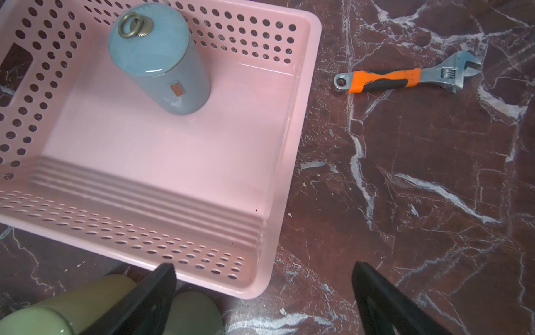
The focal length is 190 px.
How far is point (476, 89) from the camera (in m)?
0.264
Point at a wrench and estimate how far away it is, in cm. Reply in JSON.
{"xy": [446, 74], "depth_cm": 25.8}
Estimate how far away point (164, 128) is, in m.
0.259
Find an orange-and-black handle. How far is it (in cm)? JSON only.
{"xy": [357, 81], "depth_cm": 25.4}
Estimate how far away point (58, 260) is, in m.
0.232
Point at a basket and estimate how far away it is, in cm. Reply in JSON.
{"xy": [143, 185], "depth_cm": 24.5}
